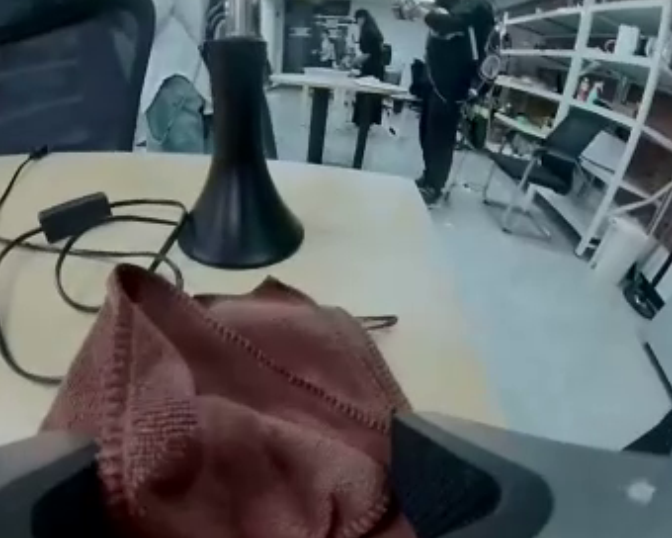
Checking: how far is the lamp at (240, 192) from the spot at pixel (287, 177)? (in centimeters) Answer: Around 14.9 cm, point to point.
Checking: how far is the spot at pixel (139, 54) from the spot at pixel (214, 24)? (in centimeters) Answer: Around 57.6 cm, point to point.
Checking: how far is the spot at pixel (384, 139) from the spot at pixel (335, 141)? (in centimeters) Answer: Around 73.0 cm, point to point.
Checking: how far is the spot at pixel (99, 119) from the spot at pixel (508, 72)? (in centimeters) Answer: Around 518.6 cm, point to point.
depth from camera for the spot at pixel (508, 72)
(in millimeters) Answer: Roughly 3735 mm.
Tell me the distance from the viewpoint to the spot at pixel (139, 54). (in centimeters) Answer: 34.6 cm from the camera.
